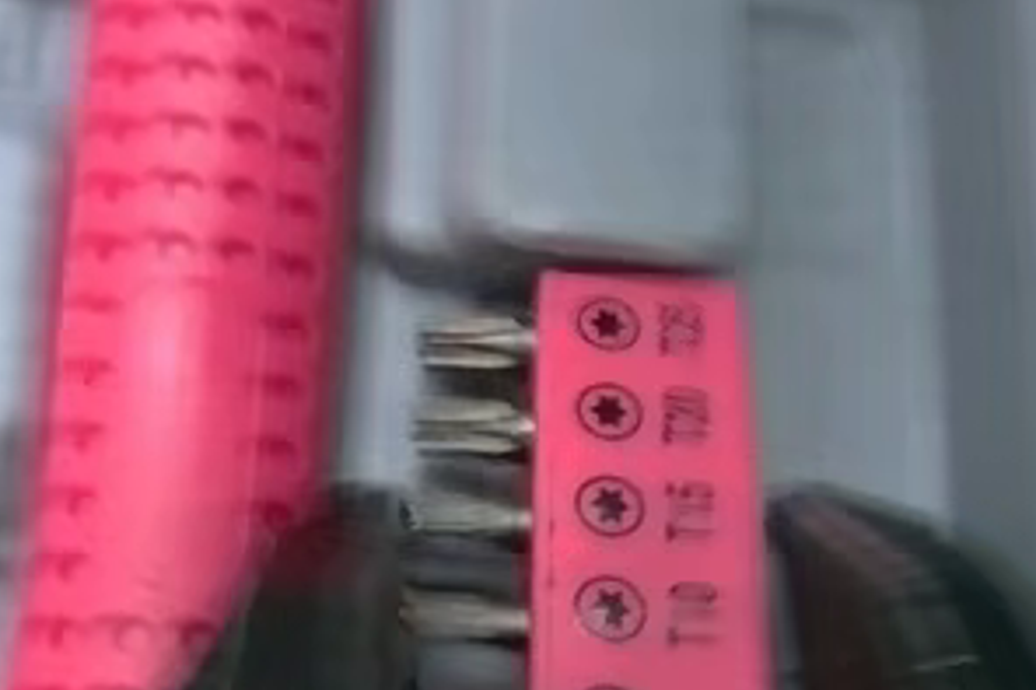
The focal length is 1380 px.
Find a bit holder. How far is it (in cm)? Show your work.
Location: (649, 621)
Edges: (528, 612), (766, 617)
Size in pixels = sqrt((766 - 528)^2 + (617 - 612)^2) = 238 px
Actual size ≈ 1.5 cm
Depth = focal length * actual size / size in pixels = 1380 * 1.5 / 238 = 8.7 cm
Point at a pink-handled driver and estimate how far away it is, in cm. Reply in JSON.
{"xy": [176, 253], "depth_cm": 9.5}
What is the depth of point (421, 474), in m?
0.102
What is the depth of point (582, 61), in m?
0.104
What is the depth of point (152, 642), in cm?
8.4
